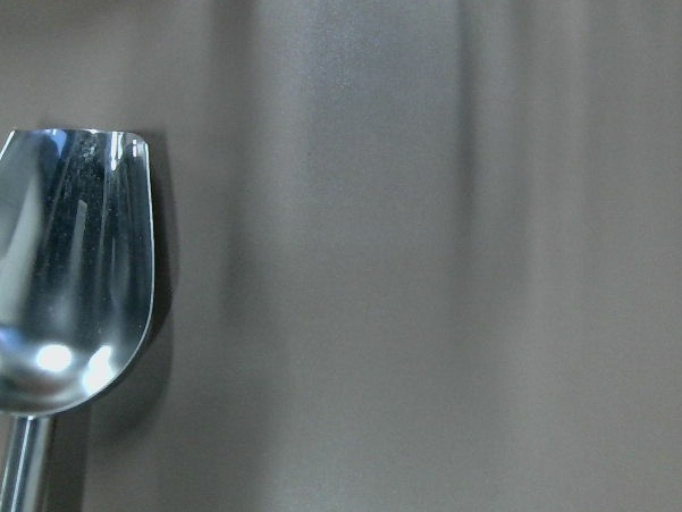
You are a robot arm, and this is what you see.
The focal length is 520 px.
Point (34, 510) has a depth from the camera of 233mm.
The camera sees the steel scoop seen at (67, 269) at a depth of 259mm.
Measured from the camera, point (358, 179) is 288mm away.
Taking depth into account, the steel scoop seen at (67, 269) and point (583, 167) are 277mm apart.
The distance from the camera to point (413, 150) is 290mm.
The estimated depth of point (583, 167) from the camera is 291mm.
